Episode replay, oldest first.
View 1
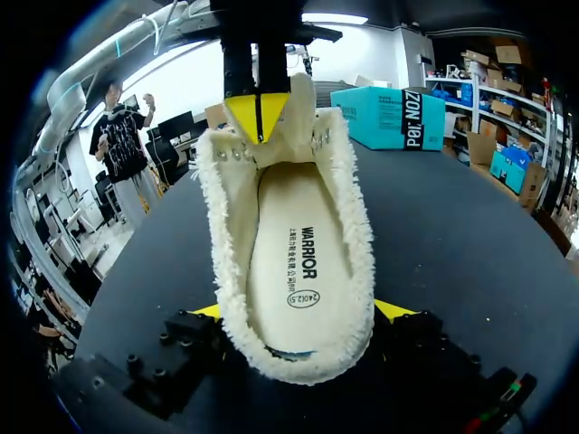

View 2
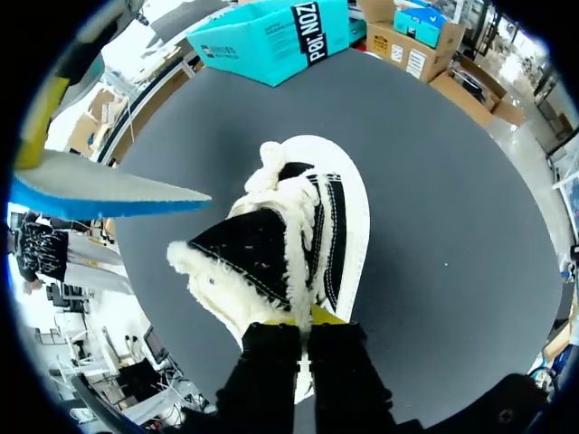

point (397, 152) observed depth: 211 millimetres
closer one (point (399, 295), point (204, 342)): point (399, 295)
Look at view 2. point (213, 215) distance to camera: 241 millimetres
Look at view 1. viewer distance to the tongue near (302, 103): 120 millimetres
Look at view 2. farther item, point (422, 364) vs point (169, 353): point (169, 353)
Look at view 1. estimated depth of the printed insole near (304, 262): 116 millimetres
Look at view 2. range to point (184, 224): 250 millimetres
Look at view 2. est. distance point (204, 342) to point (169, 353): 128 millimetres
